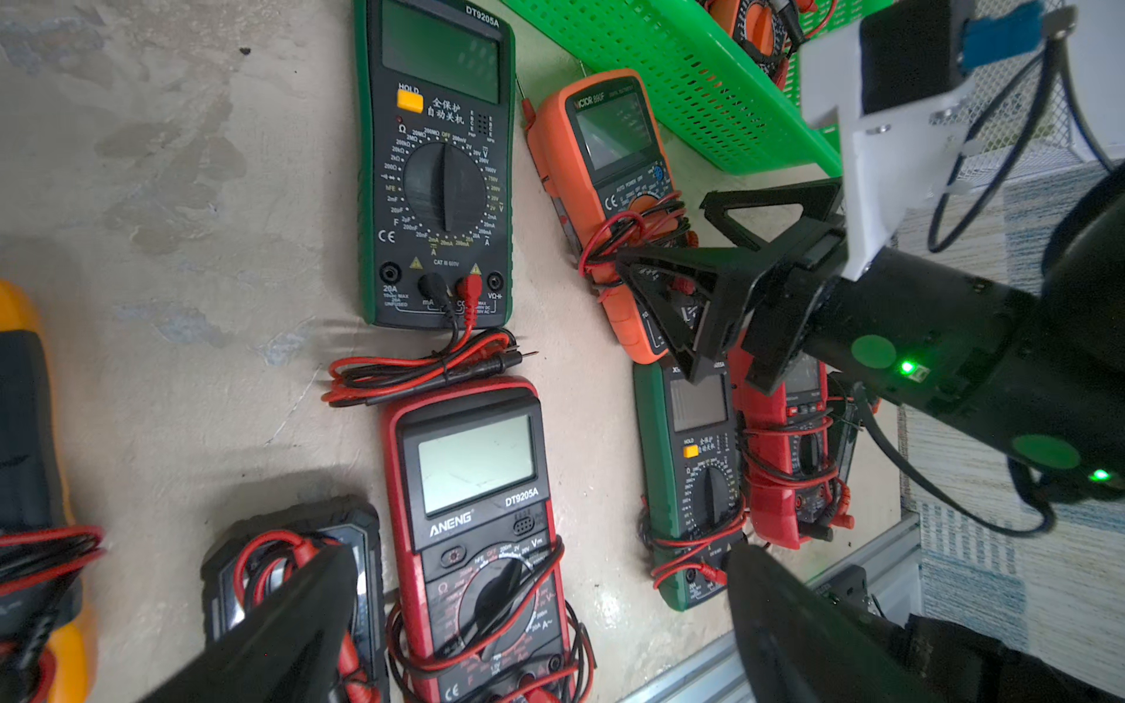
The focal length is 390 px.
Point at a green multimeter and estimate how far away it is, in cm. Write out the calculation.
Pixel: (435, 50)
Endpoints: (360, 165), (510, 162)
Apparent size = sqrt((510 - 360)**2 + (165 - 162)**2) = 150 px
Physical size ~ 7.7 cm
Distance = focal length * physical size / apparent size = 390 * 7.7 / 150 = 20.0 cm
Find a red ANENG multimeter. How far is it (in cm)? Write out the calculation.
Pixel: (478, 545)
Endpoints: (394, 542), (557, 537)
Apparent size = sqrt((557 - 394)**2 + (542 - 537)**2) = 163 px
Physical size ~ 8.7 cm
Distance = focal length * physical size / apparent size = 390 * 8.7 / 163 = 20.8 cm
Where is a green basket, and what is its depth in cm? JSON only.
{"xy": [720, 103], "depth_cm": 27.1}
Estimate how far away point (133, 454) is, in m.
0.158
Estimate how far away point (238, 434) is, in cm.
17.6
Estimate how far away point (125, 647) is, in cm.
15.6
